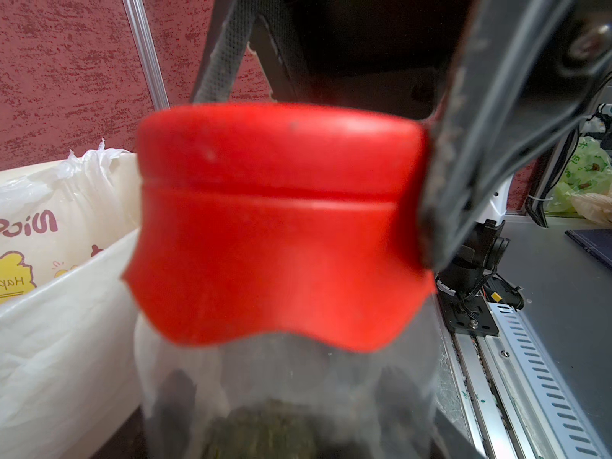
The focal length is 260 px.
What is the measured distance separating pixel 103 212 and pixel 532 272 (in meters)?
0.736

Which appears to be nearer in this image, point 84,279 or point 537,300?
point 84,279

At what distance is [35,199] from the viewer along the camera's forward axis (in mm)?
239

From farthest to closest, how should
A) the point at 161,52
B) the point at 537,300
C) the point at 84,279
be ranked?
the point at 161,52 → the point at 537,300 → the point at 84,279

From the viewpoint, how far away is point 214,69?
78mm

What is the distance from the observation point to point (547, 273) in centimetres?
54.8

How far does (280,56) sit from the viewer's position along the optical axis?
0.325ft

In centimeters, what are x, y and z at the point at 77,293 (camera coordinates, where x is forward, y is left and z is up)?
(10.5, 10.1, -2.6)

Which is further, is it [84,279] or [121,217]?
[121,217]

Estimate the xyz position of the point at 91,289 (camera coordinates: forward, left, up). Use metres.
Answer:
(0.110, 0.098, -0.026)

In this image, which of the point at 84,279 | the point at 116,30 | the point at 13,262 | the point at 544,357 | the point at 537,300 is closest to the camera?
the point at 84,279

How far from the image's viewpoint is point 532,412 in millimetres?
348

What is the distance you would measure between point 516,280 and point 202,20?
897mm

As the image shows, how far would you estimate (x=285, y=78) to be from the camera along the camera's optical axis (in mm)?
105

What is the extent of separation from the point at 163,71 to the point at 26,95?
35.9 cm

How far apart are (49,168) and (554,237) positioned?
92.8cm

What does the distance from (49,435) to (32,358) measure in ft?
0.133

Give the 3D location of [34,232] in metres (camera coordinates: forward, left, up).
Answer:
(0.247, 0.287, -0.003)

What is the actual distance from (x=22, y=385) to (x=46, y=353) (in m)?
0.013

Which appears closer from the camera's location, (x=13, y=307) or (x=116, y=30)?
(x=13, y=307)

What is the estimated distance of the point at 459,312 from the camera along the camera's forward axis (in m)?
0.456

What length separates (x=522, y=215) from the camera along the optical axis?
72.9cm

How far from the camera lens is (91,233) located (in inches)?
11.15
